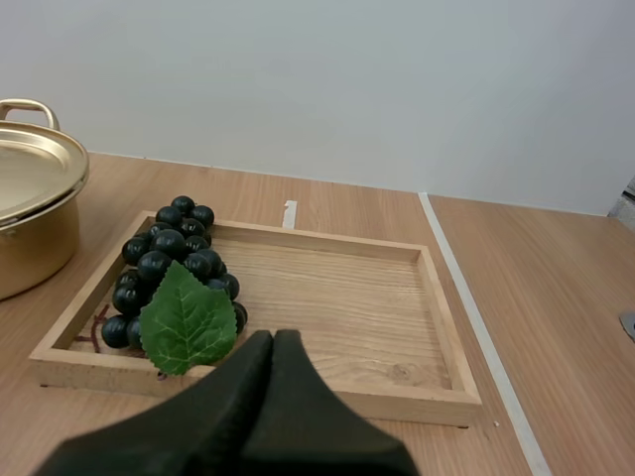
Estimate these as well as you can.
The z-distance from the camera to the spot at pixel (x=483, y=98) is 43 cm.
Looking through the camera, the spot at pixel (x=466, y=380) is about 24 cm away.
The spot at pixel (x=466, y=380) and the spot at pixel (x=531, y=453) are 6 cm apart.
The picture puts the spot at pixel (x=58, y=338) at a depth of 23 cm.
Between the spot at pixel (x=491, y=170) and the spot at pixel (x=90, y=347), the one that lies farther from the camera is the spot at pixel (x=491, y=170).
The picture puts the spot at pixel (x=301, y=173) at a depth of 48 cm.
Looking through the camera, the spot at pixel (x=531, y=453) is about 23 cm away.
